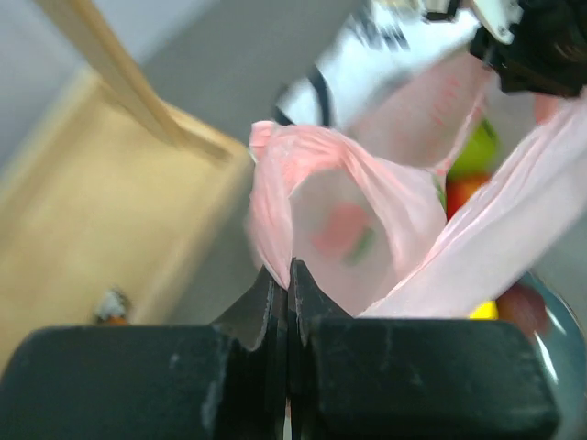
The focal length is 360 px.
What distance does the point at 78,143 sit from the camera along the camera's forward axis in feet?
1.536

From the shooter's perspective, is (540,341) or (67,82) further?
(67,82)

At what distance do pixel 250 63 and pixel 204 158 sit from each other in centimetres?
15.1

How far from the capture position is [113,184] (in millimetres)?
458

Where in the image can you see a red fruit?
[463, 191]

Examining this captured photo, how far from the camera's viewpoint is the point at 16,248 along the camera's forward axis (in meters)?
0.443

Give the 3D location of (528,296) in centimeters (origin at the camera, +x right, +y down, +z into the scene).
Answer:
(24.0, 7.6, 36.5)

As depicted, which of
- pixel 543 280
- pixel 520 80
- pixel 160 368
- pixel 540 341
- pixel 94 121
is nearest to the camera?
pixel 160 368

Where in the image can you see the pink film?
(303,192)

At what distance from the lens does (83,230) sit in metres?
0.446

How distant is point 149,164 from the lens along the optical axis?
0.462 m

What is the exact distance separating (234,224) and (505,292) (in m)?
0.312

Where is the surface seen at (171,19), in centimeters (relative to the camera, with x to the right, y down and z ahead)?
(-17.2, -28.4, 50.0)

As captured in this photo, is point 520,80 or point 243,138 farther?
point 243,138

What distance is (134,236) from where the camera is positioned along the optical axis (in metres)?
0.442

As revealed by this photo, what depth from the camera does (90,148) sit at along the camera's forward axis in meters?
0.471

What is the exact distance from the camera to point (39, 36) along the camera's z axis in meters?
0.390

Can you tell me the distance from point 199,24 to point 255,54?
3.83 inches

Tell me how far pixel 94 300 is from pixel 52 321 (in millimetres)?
54

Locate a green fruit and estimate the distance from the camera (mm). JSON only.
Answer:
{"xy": [477, 151], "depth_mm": 419}
